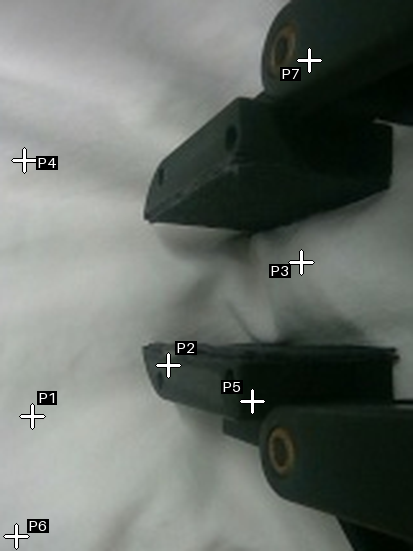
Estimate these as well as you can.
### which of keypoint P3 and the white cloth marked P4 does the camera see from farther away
The white cloth marked P4.

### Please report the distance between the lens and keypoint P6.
Approx. 12.1 centimetres.

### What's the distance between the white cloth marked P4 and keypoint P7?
Approx. 11.8 centimetres.

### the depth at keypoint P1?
Approx. 14.1 centimetres.

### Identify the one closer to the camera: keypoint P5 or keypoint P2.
Keypoint P5.

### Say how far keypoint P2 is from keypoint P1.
Approx. 5.7 centimetres.

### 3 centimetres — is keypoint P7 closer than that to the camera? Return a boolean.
False

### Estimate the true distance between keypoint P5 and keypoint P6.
Approx. 7.9 centimetres.

